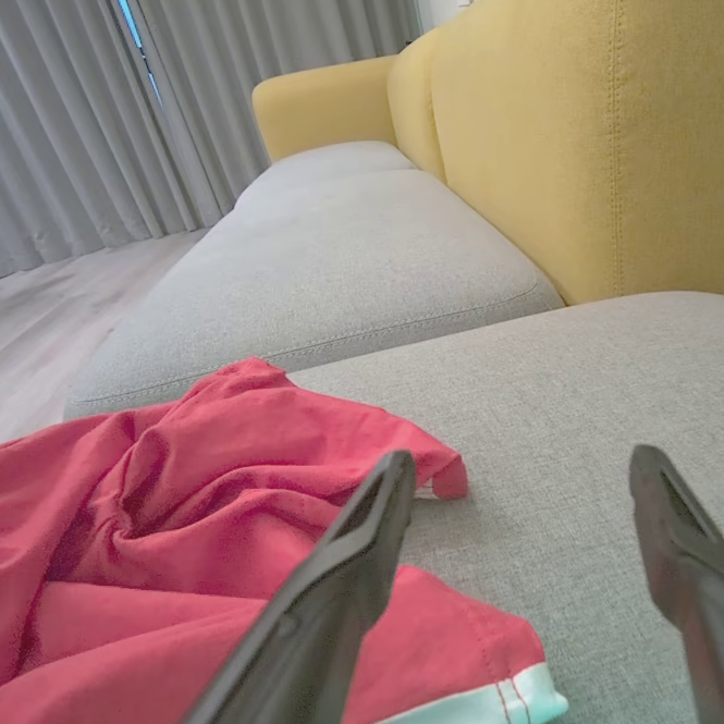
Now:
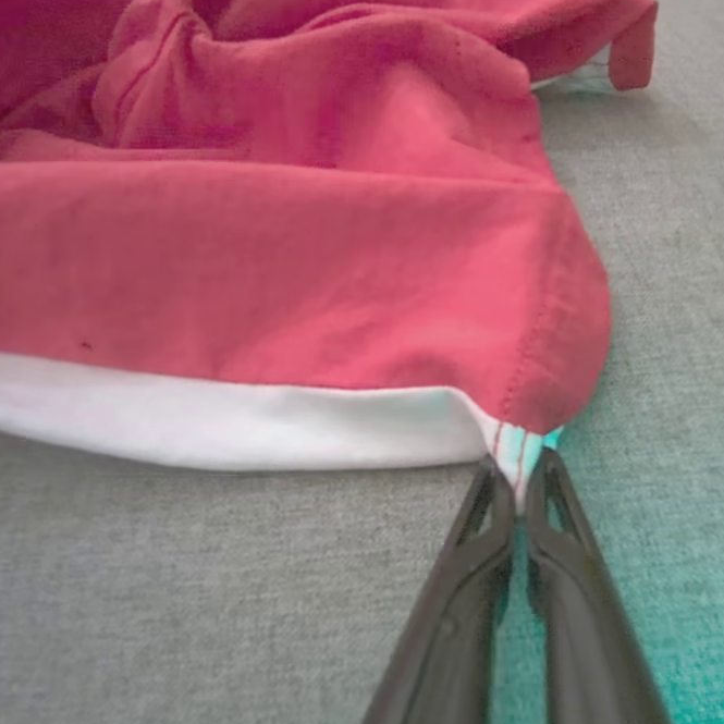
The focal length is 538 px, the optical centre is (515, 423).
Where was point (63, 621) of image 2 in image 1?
out of view
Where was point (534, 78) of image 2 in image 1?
hidden
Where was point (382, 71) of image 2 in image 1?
[243, 555]
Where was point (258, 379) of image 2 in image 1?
out of view
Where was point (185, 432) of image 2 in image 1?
out of view
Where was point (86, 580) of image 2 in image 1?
out of view
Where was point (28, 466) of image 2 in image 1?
out of view
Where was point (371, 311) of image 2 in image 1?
out of view
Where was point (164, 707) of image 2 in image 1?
out of view
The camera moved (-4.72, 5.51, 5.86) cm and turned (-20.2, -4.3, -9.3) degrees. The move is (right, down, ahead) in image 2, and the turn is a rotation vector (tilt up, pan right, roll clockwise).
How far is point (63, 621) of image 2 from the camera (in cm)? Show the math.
In image 1: out of view, so can't triangulate
Depth ≈ 9.5 cm
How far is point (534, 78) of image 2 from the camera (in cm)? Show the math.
In image 1: hidden, so can't triangulate
Depth ≈ 16.6 cm
